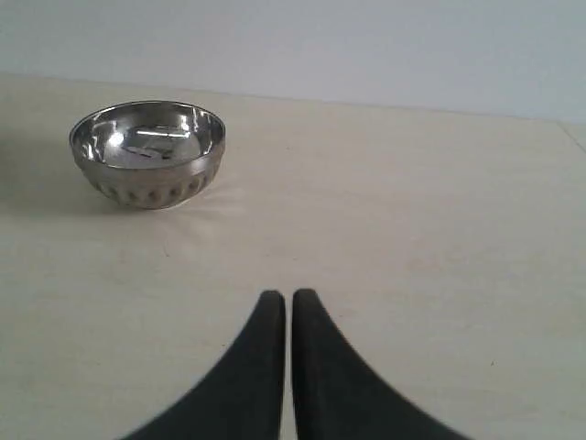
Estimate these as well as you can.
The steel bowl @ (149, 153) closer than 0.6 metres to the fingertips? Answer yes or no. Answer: yes
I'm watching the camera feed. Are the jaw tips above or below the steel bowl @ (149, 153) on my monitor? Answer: below
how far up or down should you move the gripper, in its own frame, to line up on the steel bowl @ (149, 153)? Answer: down: 0.044 metres
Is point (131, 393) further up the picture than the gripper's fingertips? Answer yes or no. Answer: no
